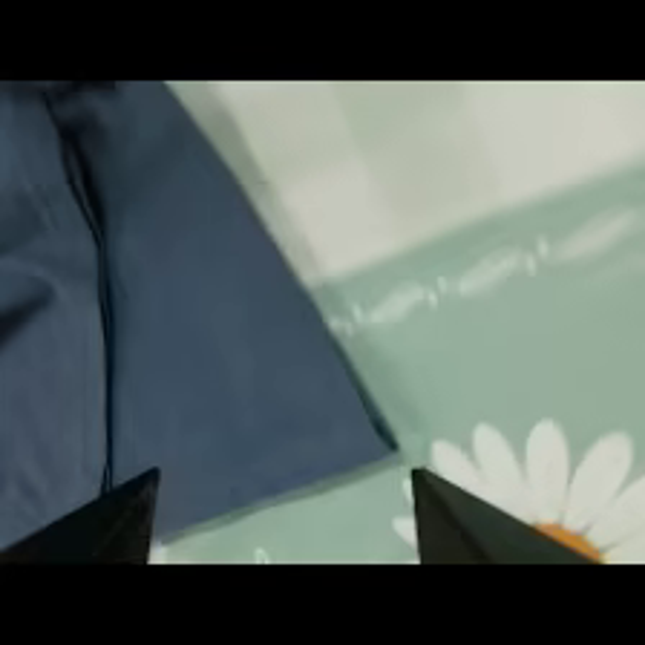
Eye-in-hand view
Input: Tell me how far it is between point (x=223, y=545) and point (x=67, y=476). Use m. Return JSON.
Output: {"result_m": 0.117}
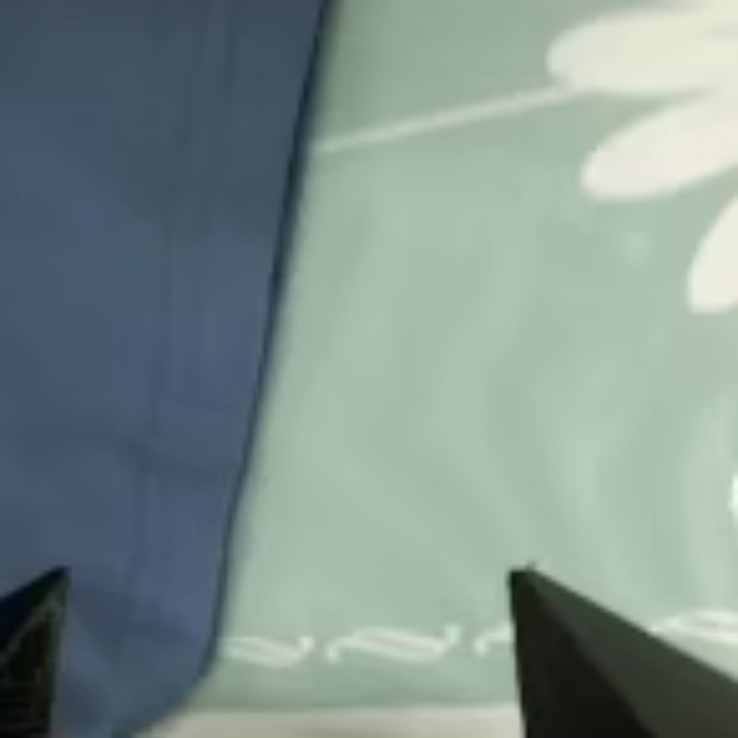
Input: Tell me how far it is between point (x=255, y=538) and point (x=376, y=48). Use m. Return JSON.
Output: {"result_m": 0.121}
